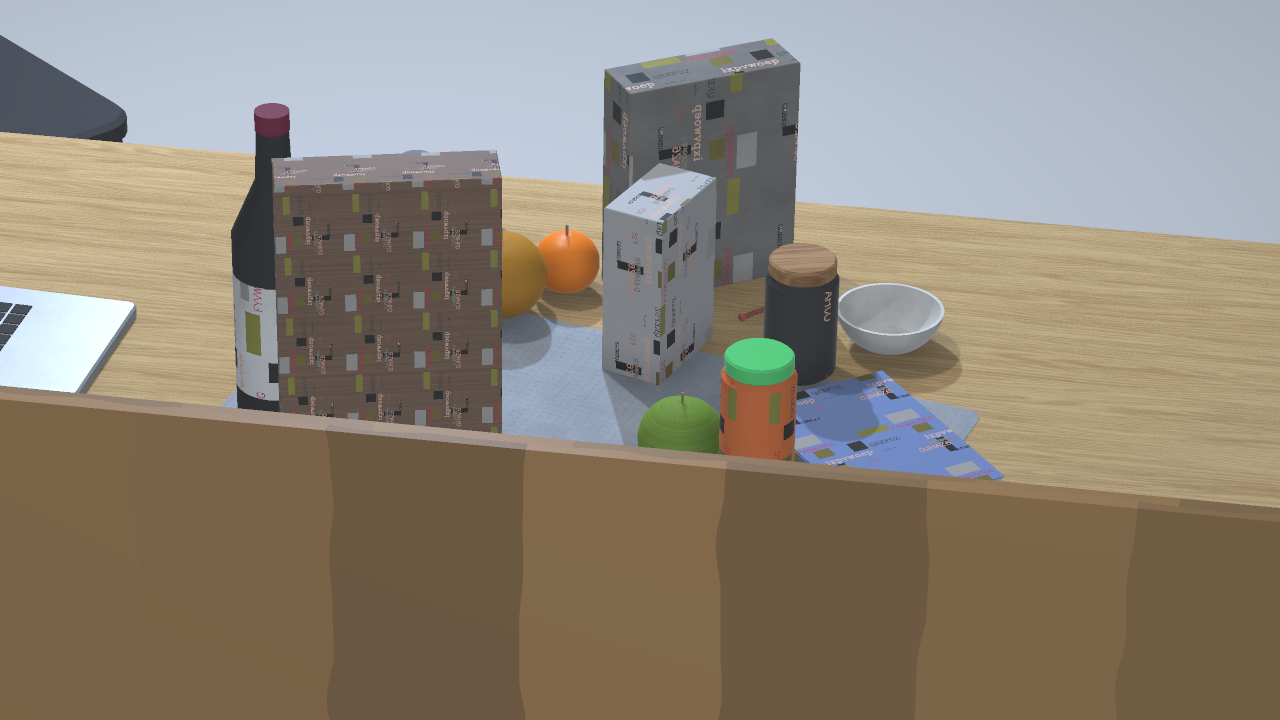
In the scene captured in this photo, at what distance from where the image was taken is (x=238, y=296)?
11.754 ft

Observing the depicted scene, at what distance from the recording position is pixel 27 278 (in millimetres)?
3884

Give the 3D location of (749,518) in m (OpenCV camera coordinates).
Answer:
(0.082, 0.119, 3.122)

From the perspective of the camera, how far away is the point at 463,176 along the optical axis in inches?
134.66

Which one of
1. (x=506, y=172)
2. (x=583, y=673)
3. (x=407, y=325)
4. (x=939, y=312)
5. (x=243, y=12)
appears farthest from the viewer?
(x=243, y=12)

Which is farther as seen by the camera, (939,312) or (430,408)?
(939,312)

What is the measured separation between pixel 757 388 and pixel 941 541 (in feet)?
1.29

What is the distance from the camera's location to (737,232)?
3.87 meters

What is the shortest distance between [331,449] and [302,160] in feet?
1.23

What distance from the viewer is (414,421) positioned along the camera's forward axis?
3524mm

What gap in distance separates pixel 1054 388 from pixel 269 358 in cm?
70.6

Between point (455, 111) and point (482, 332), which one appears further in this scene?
point (455, 111)

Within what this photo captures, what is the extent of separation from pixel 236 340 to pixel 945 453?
0.62 metres

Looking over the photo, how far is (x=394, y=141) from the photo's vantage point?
5574 mm

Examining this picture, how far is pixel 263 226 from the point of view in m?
3.54

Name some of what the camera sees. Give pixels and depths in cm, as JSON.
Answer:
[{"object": "bowl", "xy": [889, 317], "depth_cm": 382.6}]

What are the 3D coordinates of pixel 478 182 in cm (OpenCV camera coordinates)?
(-13.2, -14.6, 341.9)

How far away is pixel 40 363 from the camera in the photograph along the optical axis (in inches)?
146.52
